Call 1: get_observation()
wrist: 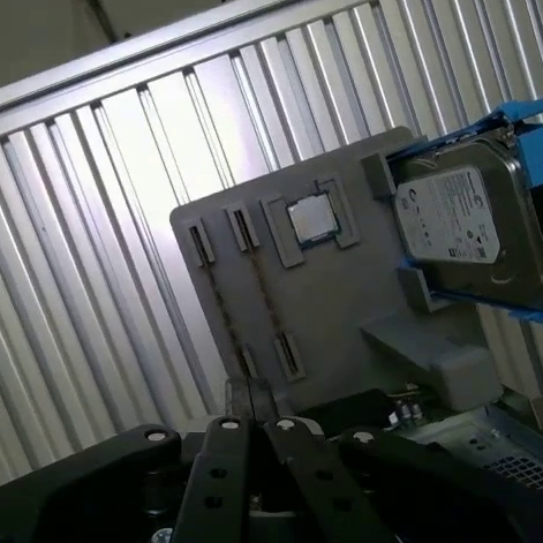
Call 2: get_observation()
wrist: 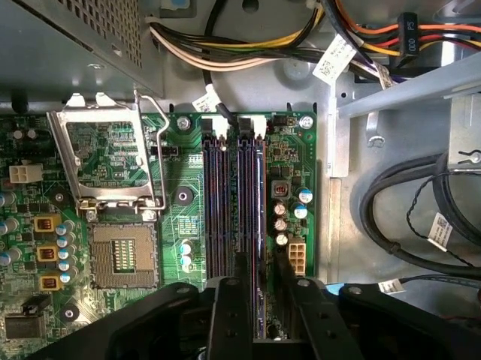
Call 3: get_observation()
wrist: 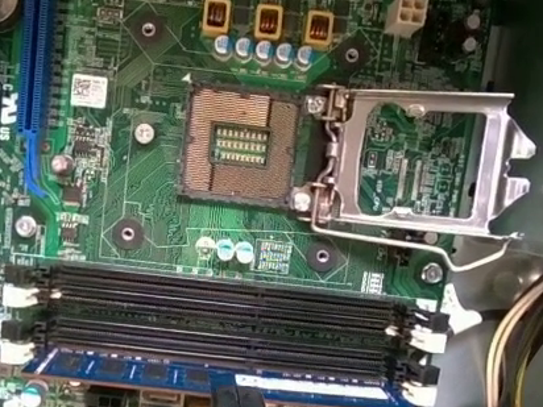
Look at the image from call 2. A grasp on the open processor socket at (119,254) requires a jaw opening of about 4.0cm.
